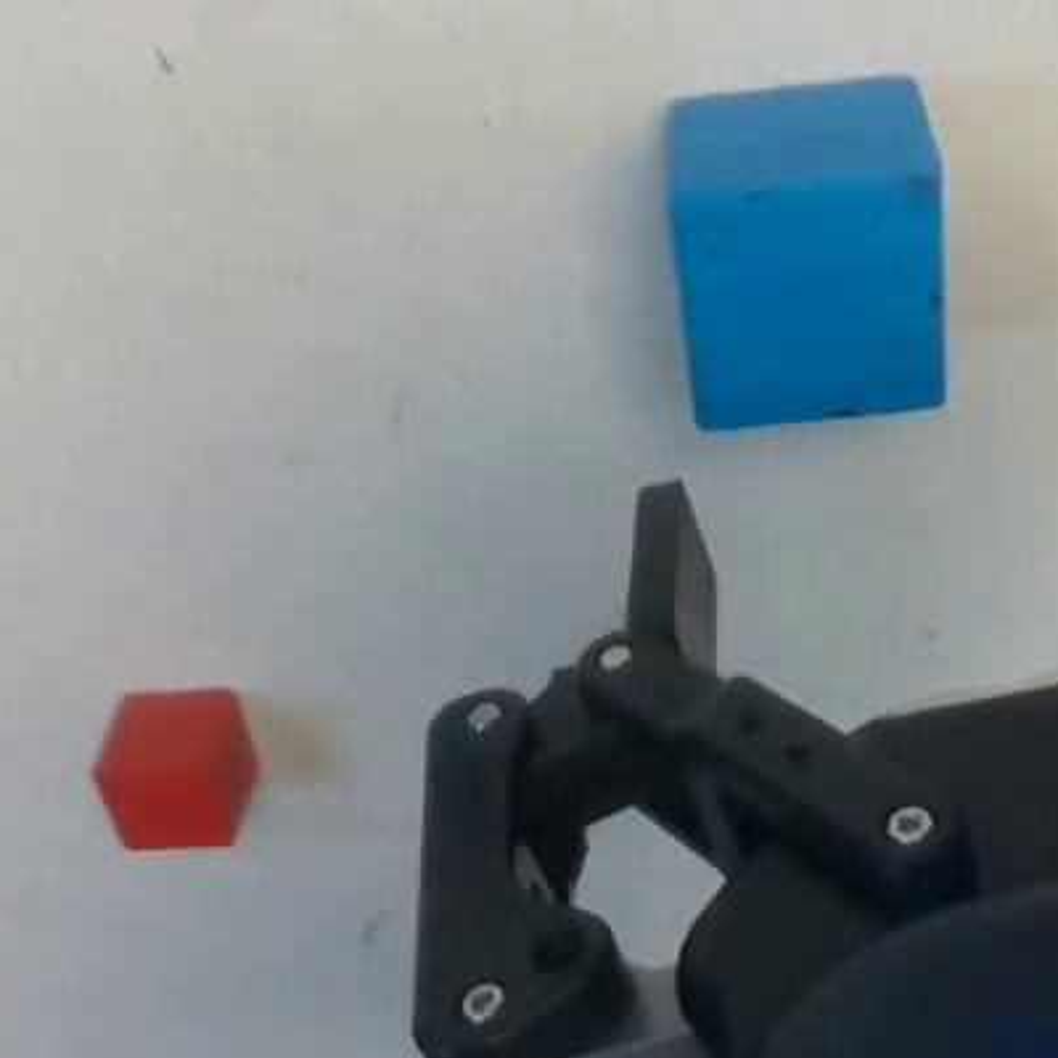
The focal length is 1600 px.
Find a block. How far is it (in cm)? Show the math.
Pixel: (805, 191)
Edge pixels: (794, 89), (828, 415)
Span in the image = sqrt((828 - 794)^2 + (415 - 89)^2) = 328 px
Physical span: about 6.5 cm
Depth = focal length * physical span / span in the image = 1600 * 6.5 / 328 = 31.7 cm
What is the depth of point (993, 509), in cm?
39.1
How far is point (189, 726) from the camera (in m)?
0.41
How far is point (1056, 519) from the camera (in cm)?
39.3
